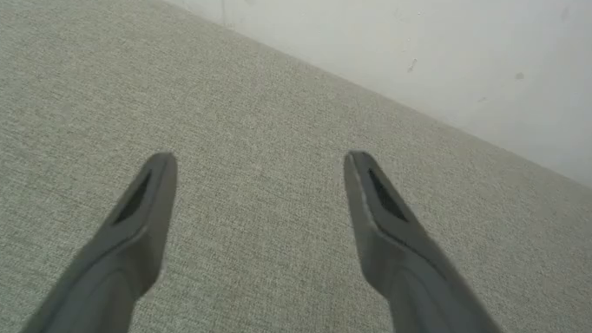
(1) Compared with the spot at pixel (x=39, y=57), is the spot at pixel (x=533, y=62) farther from the camera? (yes/no)
Solution: Yes.
(2) Compare the depth of the spot at pixel (x=119, y=96) and the spot at pixel (x=356, y=142); which is closer to the camera?
Solution: Looking at the spot at pixel (x=119, y=96) and the spot at pixel (x=356, y=142), the camera sits closer to the spot at pixel (x=119, y=96).
(3) Say which is nearer to the lens: the spot at pixel (x=452, y=171) or the spot at pixel (x=73, y=74).
Solution: Looking at the spot at pixel (x=452, y=171) and the spot at pixel (x=73, y=74), what sits nearer the lens is the spot at pixel (x=73, y=74).
(4) Please verify whether the lens is less than 4 centimeters from the spot at pixel (x=399, y=217). (yes/no)
Solution: No.
